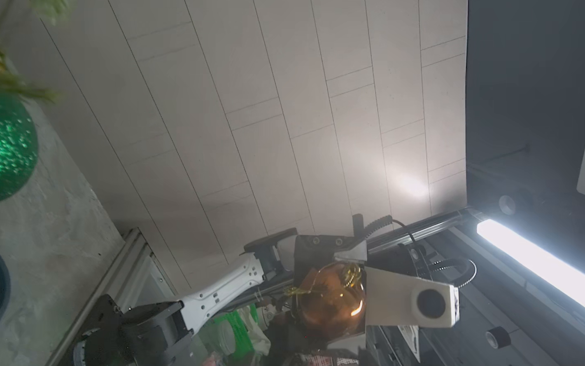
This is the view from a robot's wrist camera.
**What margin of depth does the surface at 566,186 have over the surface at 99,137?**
132.9 cm.

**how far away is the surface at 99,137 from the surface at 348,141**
56.1 cm.

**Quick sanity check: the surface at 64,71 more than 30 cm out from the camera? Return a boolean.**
True

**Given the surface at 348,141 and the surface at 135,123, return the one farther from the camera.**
The surface at 348,141.

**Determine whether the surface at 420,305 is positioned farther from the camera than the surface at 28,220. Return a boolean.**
False

